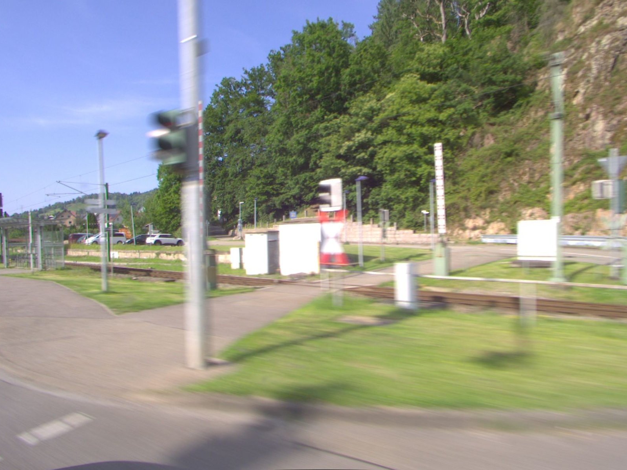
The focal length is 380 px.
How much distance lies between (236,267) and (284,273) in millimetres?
6416

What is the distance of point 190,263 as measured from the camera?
4630 millimetres

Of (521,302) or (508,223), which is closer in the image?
(521,302)

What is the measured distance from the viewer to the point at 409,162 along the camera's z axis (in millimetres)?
41960

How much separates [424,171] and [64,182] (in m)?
33.7

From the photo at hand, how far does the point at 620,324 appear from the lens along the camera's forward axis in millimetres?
7557

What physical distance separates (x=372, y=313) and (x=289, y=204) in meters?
55.2

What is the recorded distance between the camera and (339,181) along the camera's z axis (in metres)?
45.3

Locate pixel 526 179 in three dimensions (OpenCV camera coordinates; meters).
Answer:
(20.09, -5.08, 36.01)

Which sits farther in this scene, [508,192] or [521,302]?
[508,192]

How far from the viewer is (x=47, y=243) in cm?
2227

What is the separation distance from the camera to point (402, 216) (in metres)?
42.7

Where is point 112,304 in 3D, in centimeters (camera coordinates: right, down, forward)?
(-492, 163, 951)

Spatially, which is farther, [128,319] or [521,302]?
[521,302]

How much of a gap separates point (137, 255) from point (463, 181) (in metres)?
34.5

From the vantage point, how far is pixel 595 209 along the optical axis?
28.1 m

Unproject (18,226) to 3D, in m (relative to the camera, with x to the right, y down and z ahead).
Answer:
(-18.00, -0.45, 23.86)

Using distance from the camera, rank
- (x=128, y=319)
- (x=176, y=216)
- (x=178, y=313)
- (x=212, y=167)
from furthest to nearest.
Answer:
(x=212, y=167) → (x=176, y=216) → (x=178, y=313) → (x=128, y=319)

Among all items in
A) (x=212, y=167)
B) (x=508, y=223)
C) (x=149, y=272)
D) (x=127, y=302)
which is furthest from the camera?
(x=212, y=167)

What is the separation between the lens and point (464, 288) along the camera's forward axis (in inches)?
556

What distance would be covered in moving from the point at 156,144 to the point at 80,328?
4651 millimetres

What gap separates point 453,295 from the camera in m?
12.6

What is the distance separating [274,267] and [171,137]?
1849cm
